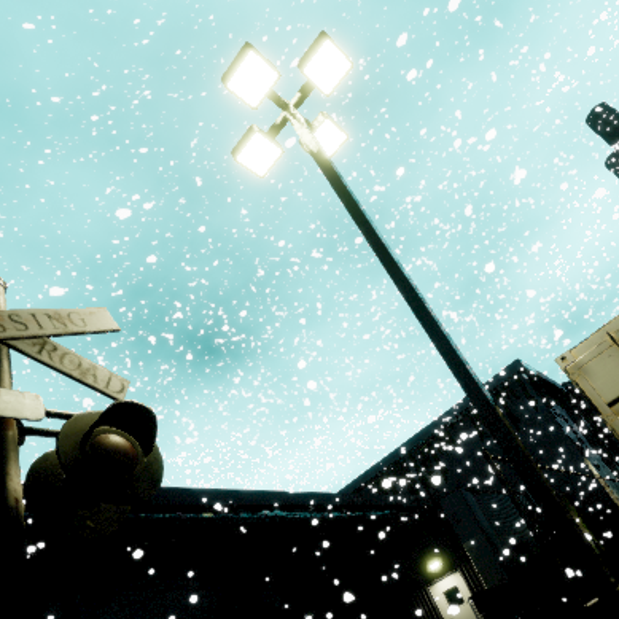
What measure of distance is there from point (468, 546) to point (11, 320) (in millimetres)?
18588

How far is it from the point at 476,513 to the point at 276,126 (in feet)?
52.3

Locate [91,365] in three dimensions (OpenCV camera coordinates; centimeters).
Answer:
(-173, 48, 411)

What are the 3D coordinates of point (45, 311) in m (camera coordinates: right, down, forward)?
(-2.08, 0.05, 4.15)

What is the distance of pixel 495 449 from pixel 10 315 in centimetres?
3569

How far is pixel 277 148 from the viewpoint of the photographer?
9641 millimetres

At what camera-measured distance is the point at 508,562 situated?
1747 centimetres

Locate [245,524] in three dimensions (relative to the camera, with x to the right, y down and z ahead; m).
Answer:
(-2.55, 8.75, 19.56)

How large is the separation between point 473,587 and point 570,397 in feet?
98.5

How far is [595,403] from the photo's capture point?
6.37 meters

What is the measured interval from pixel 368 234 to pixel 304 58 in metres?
3.50

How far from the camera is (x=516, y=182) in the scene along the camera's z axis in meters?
8.22

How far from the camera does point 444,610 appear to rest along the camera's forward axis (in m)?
18.0

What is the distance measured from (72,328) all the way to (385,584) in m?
20.0

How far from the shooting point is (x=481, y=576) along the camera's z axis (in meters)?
17.3

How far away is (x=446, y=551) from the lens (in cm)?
1861

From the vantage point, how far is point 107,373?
13.7ft

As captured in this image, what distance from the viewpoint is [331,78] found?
9.12 m
